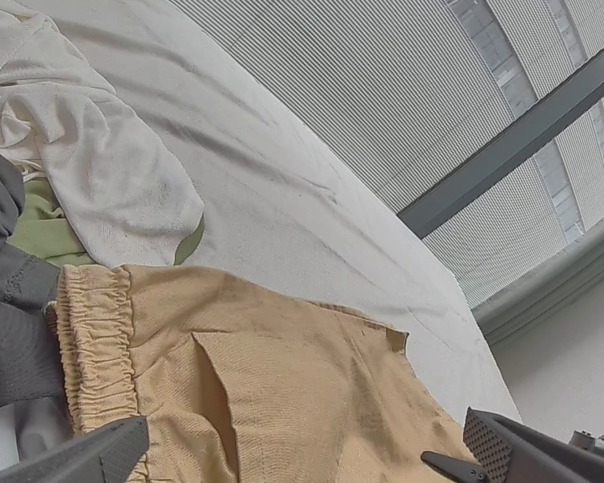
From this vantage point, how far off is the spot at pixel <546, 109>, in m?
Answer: 1.192 m.
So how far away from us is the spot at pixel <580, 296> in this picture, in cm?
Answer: 161.7 cm.
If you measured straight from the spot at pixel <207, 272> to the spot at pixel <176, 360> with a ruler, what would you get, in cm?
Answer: 5.8 cm.
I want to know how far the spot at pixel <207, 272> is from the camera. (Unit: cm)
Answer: 20.6 cm.
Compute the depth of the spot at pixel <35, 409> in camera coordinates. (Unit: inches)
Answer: 4.5 in.
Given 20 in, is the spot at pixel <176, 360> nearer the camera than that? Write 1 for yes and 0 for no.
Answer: 1
